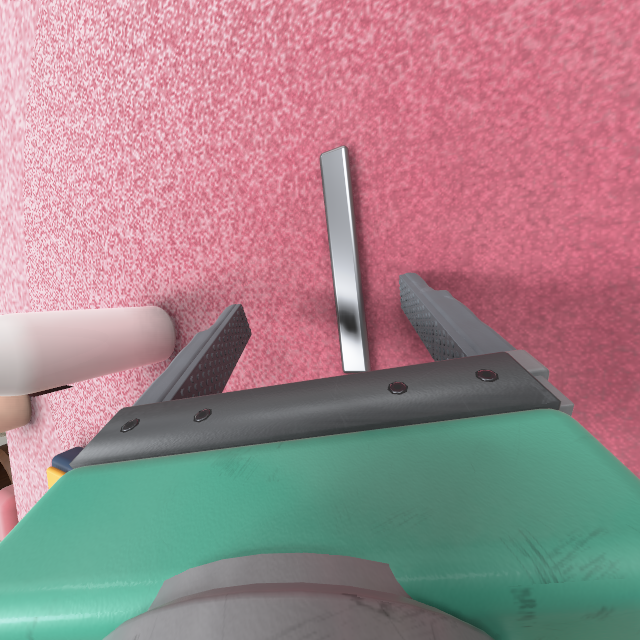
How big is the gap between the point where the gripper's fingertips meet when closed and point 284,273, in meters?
0.057

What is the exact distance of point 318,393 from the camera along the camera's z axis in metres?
0.071

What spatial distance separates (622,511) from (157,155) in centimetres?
36.4

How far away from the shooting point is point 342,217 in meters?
0.192

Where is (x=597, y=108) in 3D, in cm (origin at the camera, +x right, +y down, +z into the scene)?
(13.9, -10.6, 13.8)

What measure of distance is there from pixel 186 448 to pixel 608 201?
212 millimetres

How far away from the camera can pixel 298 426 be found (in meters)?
0.062

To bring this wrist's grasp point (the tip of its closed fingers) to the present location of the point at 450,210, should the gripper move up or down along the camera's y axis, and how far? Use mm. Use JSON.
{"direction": "up", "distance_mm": 58}

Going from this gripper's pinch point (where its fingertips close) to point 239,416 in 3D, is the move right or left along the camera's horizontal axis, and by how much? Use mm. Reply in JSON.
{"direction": "left", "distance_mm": 21}

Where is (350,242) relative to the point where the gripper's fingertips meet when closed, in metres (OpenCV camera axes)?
(0.020, -0.044, 0.005)

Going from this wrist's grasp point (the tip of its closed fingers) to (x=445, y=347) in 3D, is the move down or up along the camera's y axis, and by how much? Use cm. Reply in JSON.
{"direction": "down", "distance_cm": 2.0}

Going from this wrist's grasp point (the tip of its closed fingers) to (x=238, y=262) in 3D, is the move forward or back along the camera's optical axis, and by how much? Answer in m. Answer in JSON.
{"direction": "forward", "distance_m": 0.059}

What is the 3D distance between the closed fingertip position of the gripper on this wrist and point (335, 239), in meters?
0.049

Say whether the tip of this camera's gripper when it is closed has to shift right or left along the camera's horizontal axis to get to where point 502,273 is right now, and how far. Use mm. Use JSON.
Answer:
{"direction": "right", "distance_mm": 106}

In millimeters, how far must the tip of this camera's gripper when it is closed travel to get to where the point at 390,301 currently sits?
48

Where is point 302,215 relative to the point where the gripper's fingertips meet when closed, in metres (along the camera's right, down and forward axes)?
(-0.014, -0.071, 0.028)

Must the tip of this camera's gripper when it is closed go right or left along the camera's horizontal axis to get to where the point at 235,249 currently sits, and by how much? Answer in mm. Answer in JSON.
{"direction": "left", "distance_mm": 75}

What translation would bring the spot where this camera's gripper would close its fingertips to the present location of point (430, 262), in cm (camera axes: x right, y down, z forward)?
(7.0, -2.7, -0.8)

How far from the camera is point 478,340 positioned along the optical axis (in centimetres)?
9.5

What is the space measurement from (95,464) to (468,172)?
21.1 centimetres
